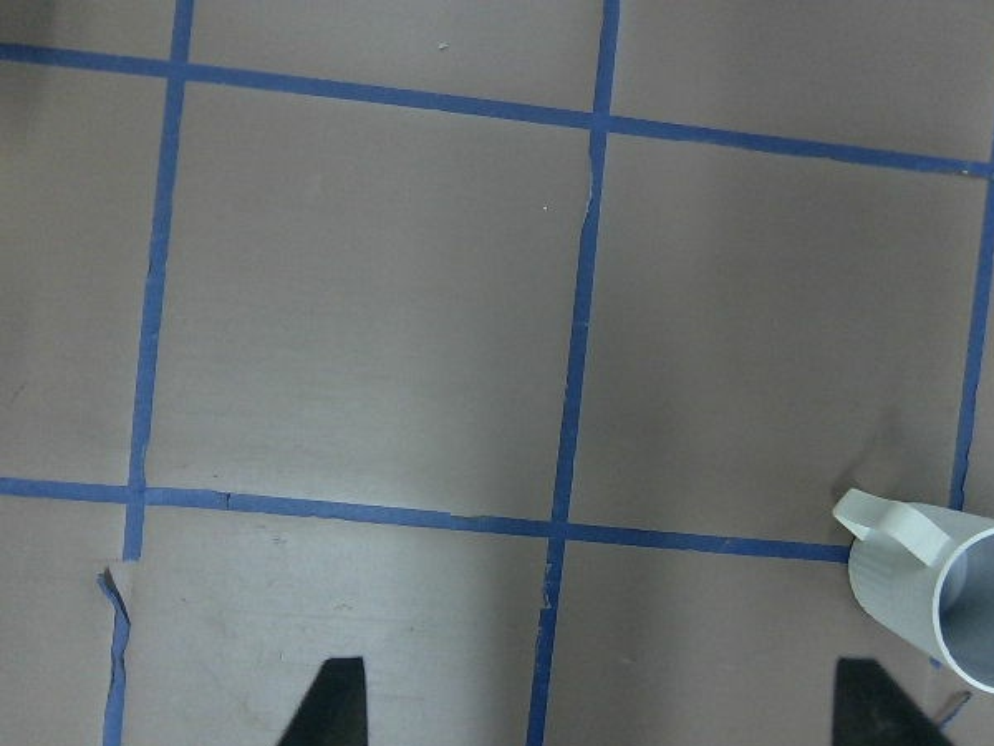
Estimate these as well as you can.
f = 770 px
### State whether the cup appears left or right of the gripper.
right

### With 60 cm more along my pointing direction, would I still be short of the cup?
no

